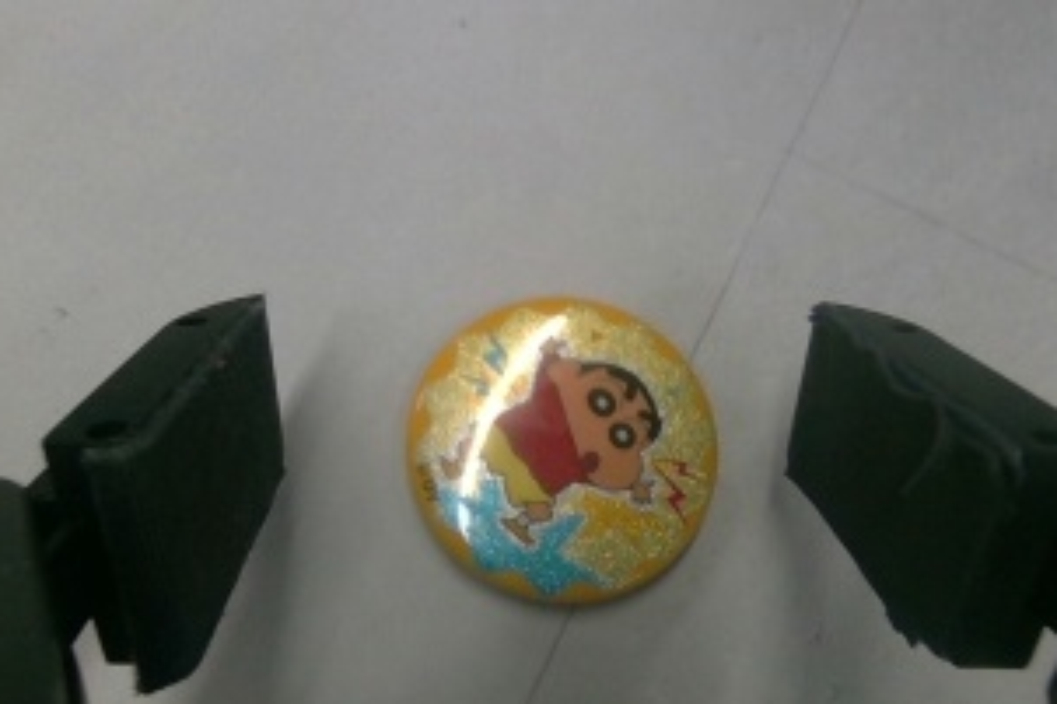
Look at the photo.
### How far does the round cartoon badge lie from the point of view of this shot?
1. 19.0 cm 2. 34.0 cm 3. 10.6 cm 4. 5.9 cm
3

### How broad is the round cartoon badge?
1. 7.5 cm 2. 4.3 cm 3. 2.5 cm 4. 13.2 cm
2

